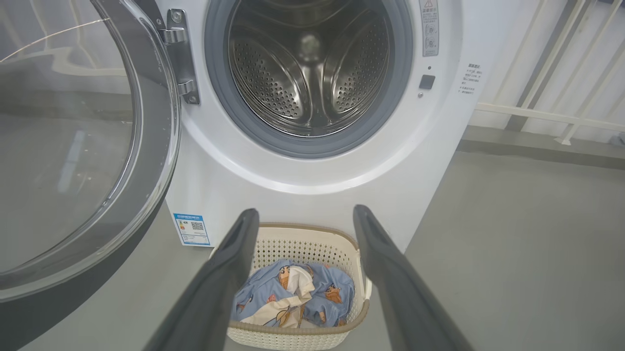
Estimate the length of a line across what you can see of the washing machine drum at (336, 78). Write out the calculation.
Actual size ≈ 31.5 cm
Edges: (211, 78), (406, 78)
Size in pixels = 406 − 211 = 195 px
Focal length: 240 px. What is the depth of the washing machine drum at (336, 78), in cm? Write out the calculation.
Distance = focal length × actual size ÷ size in pixels = 240 × 31.5 ÷ 195 = 38.8 cm
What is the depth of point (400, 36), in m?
0.353
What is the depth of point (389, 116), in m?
0.430
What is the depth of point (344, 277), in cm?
49.8
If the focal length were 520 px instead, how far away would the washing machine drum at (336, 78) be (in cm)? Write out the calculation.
Distance = focal length × actual size ÷ size in pixels = 520 × 31.5 ÷ 195 = 84.0 cm
